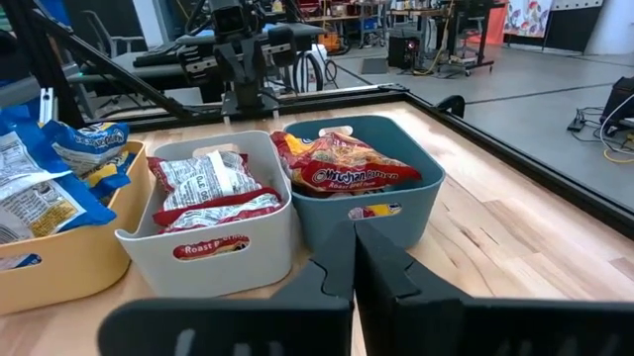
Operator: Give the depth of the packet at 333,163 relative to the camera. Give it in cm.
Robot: 30.7 cm.
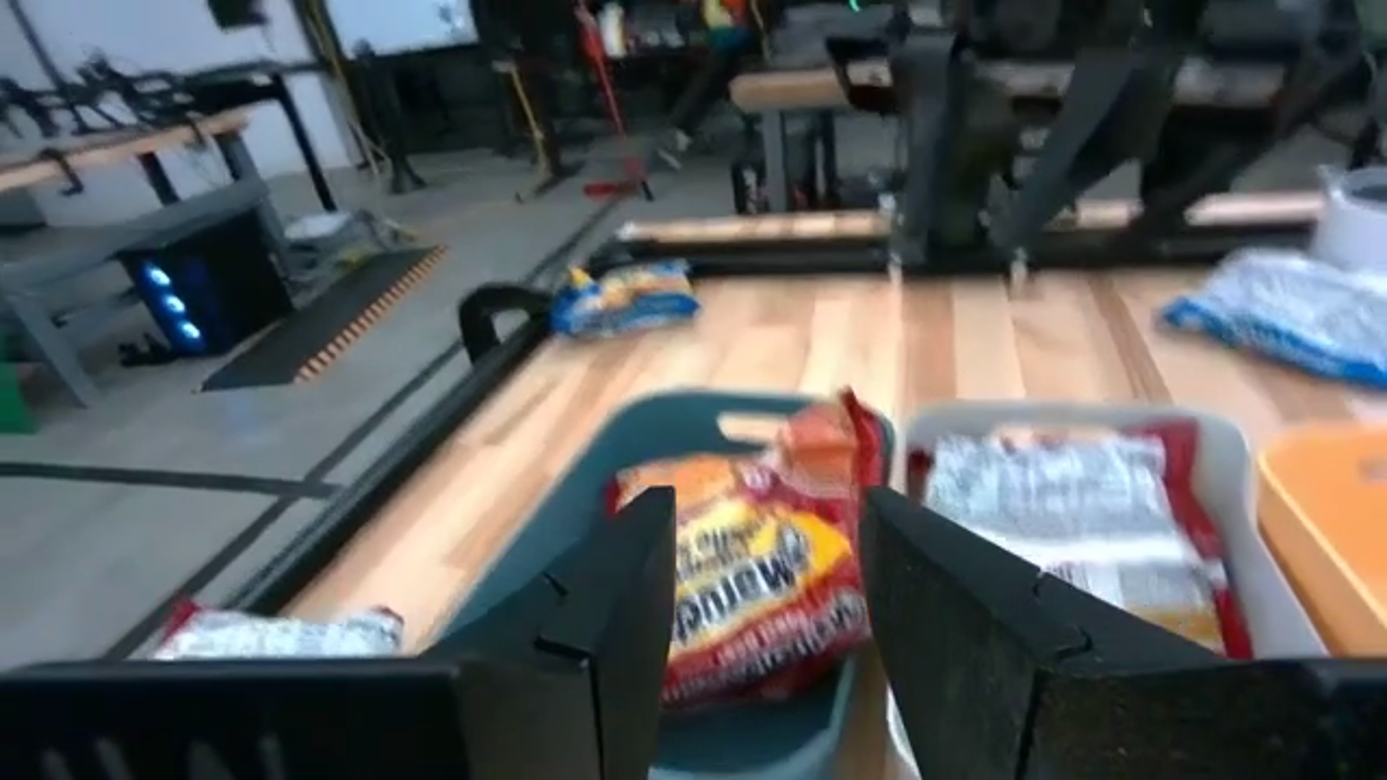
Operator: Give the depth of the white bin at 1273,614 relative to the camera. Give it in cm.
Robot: 25.4 cm.
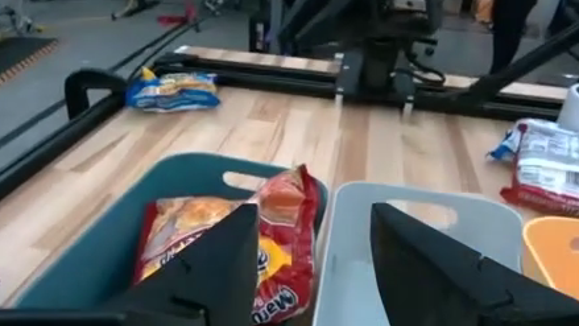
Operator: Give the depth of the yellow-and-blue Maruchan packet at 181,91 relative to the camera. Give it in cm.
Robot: 60.8 cm.
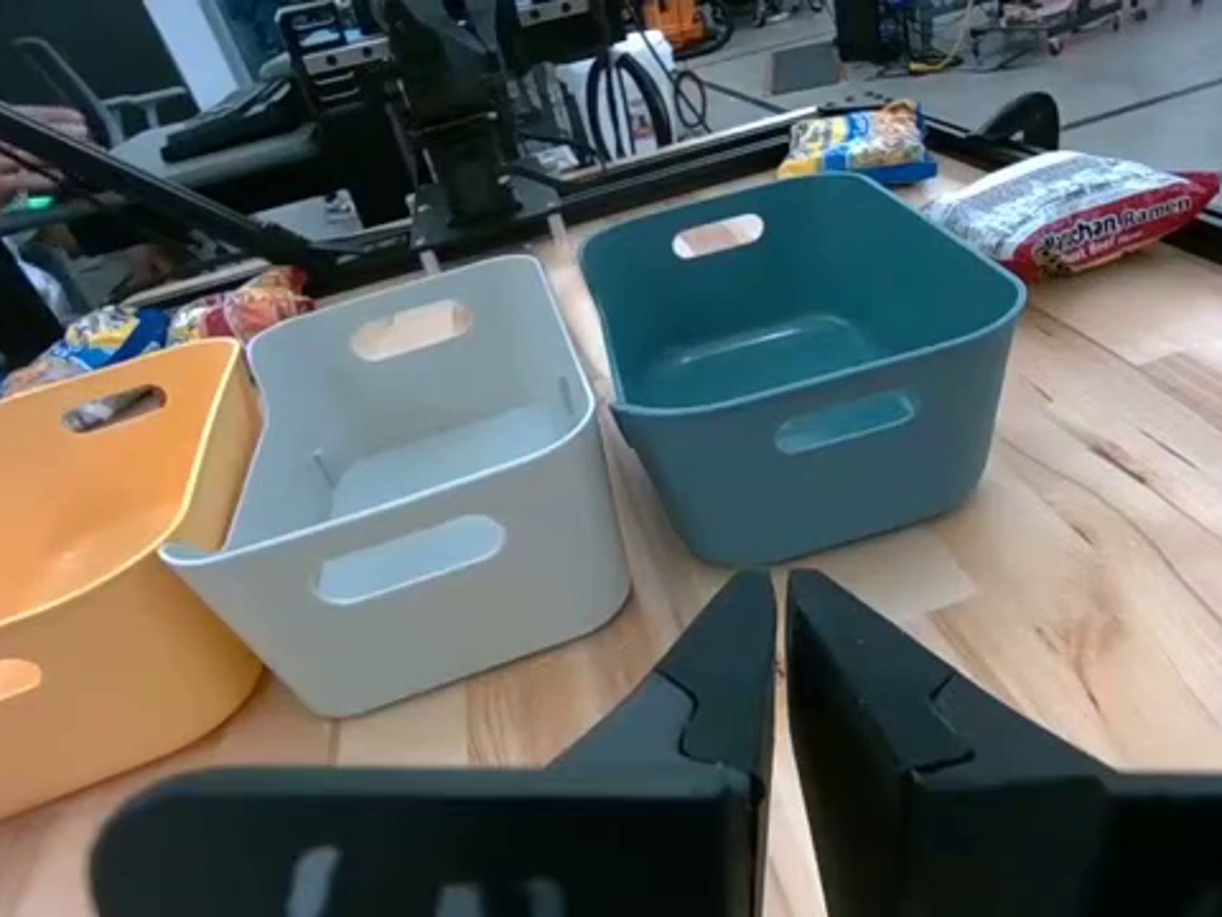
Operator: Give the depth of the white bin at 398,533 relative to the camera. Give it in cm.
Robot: 24.0 cm.
